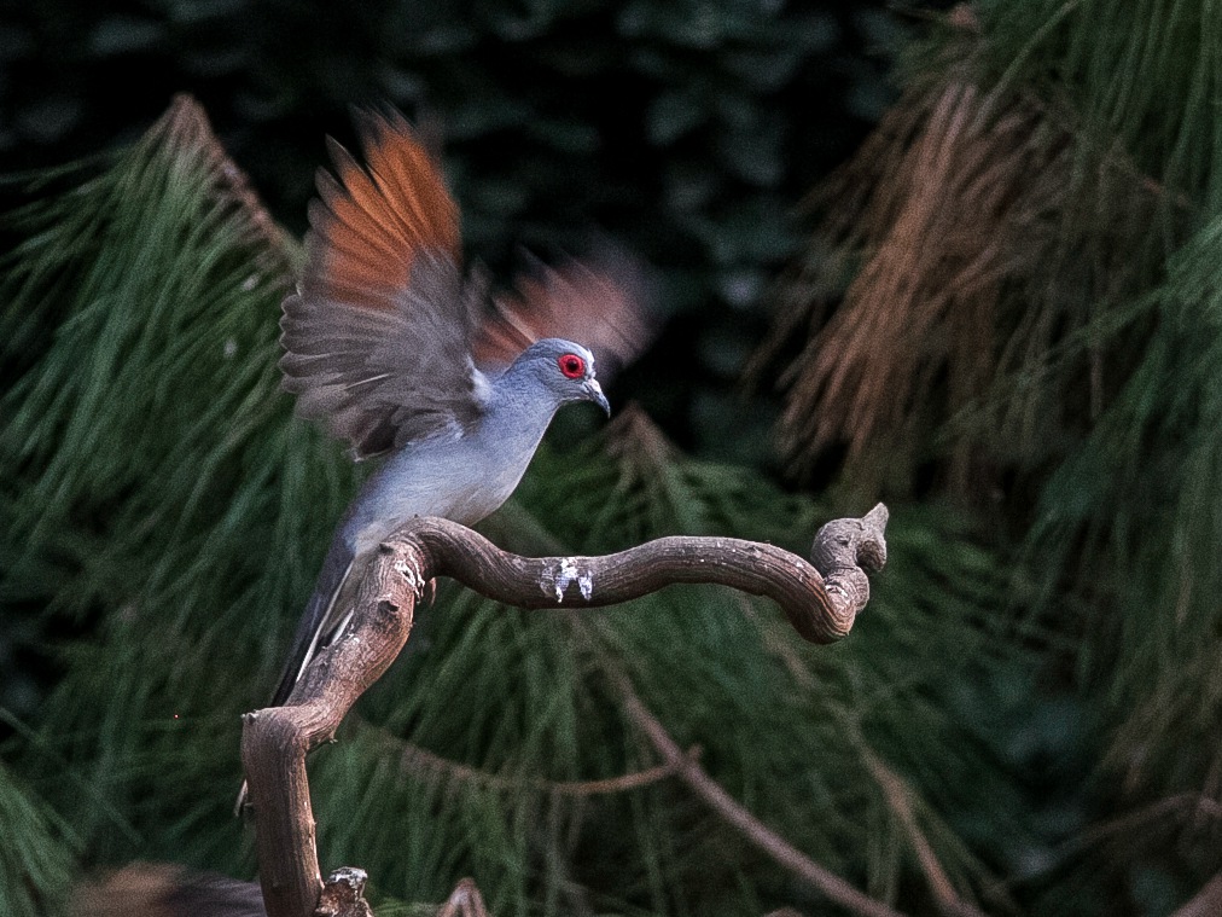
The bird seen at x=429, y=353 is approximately 108mm in width.
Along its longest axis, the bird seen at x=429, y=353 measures 225mm.
